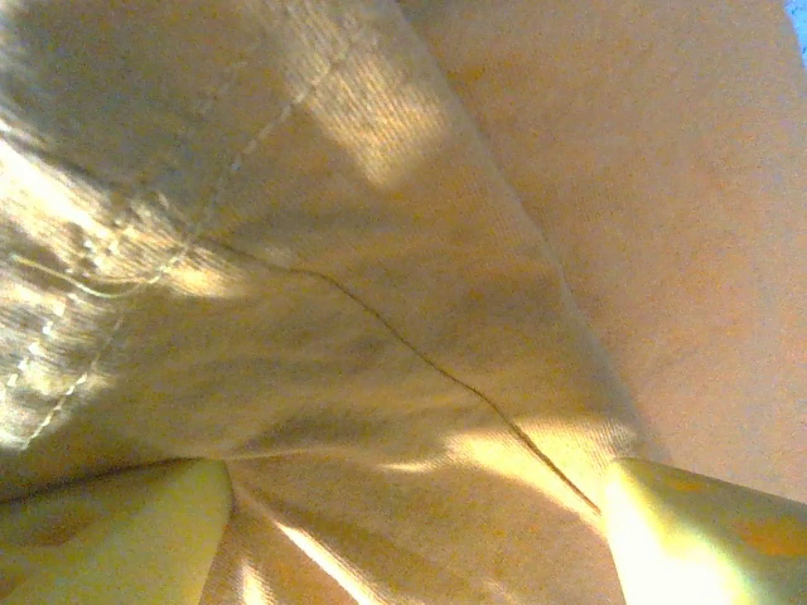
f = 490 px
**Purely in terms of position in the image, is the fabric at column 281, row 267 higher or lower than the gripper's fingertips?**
higher

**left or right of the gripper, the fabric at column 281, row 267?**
left

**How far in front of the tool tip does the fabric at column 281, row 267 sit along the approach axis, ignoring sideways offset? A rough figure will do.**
1 centimetre

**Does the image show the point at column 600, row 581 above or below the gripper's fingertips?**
below

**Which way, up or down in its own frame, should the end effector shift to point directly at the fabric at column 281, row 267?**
up

